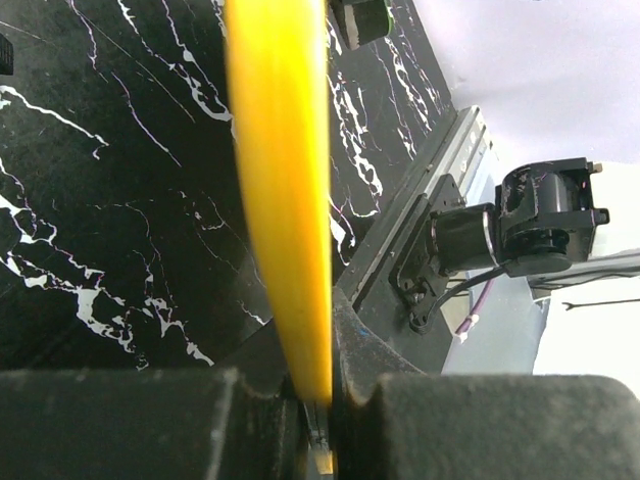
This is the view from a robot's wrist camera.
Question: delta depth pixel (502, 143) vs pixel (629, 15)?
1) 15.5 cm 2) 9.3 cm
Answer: 1) 15.5 cm

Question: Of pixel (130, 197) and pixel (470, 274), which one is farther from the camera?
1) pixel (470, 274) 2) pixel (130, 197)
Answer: 1) pixel (470, 274)

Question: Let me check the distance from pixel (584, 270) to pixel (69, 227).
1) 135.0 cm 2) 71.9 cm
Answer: 2) 71.9 cm

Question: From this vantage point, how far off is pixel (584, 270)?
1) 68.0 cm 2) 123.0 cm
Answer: 1) 68.0 cm

